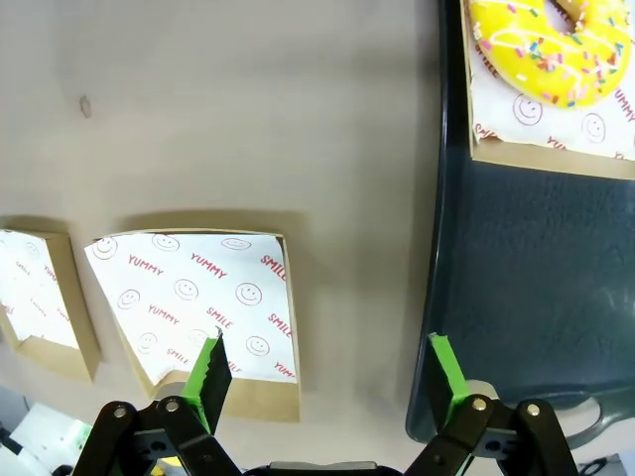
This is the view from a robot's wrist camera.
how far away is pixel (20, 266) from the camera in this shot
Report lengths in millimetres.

244 millimetres

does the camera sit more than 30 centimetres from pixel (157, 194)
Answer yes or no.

No

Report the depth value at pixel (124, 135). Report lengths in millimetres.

204 millimetres

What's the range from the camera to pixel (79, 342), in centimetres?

24.9 centimetres

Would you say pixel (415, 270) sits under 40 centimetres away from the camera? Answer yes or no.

Yes

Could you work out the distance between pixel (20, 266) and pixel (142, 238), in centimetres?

16.9 centimetres

